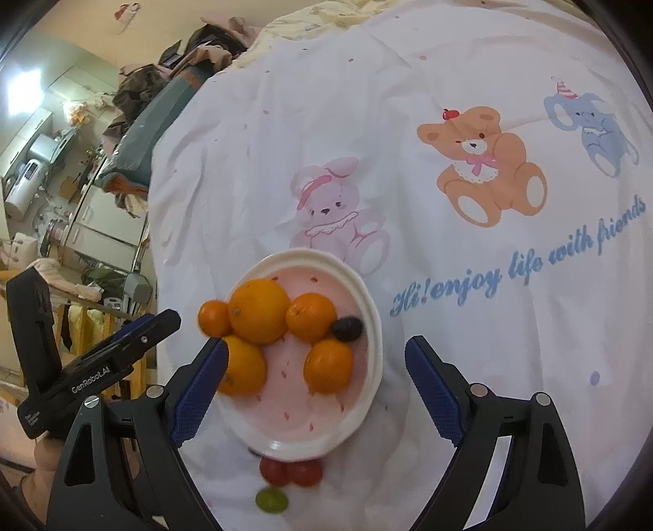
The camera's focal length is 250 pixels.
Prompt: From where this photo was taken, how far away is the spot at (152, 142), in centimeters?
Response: 41

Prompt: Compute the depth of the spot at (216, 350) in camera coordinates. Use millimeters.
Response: 101

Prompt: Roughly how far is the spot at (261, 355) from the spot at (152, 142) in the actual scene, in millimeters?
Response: 512

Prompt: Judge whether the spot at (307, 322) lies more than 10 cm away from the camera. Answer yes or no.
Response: Yes.

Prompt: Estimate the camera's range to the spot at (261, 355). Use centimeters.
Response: 23

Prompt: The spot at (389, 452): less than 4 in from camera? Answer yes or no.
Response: No.

